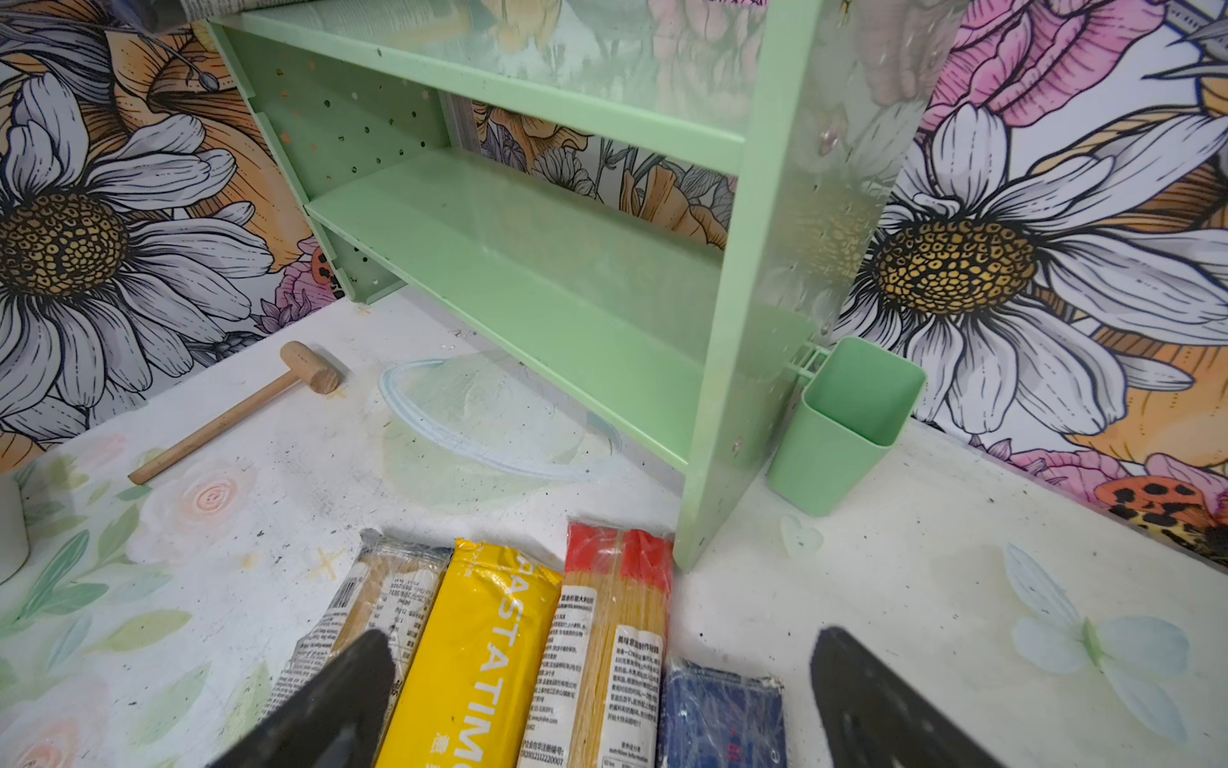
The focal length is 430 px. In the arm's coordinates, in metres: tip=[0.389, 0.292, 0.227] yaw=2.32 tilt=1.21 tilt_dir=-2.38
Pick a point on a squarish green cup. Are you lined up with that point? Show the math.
Squarish green cup: at (836, 426)
Going straight down, the gripper lands at: (609, 752)
Error right in the picture: about 0.150 m
Error up in the picture: about 0.148 m
Picture right, in the arm's axes = (cos(yaw), sin(yaw)) = (cos(2.32), sin(2.32)) = (-0.681, 0.732)
Picture up, in the arm's axes = (-sin(yaw), cos(yaw)) = (-0.732, -0.681)
Move = error right * picture right + error up * picture up = 0.150 * (-0.681, 0.732) + 0.148 * (-0.732, -0.681) = (-0.210, 0.009) m
New position = tip + move = (0.389, 0.292) + (-0.210, 0.009) = (0.179, 0.301) m
Distance to move = sqrt((-0.210)^2 + 0.009^2) = 0.210 m
Lined up (within 0.02 m)? 0.210 >= 0.02, so no
